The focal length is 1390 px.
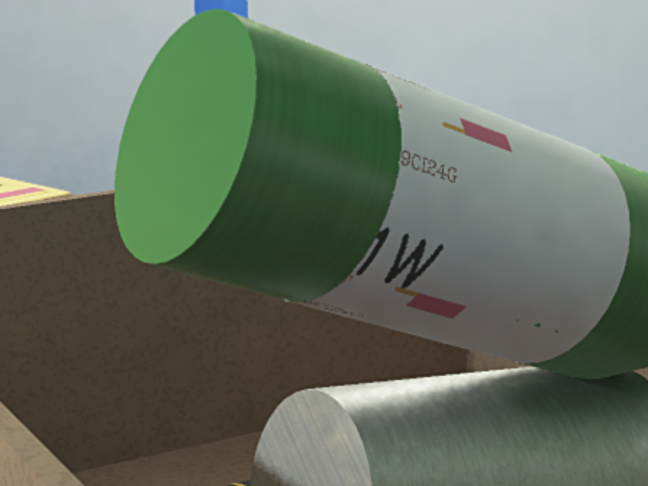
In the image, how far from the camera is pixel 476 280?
335 millimetres

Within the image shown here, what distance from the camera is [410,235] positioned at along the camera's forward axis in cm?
32.0

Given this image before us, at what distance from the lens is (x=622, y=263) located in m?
0.36

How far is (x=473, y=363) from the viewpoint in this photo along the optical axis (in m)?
0.67

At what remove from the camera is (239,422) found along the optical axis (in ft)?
2.02

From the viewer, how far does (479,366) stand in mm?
663

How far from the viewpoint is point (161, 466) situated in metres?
0.58

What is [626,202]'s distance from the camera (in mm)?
361

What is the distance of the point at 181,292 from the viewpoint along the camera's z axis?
1.936ft
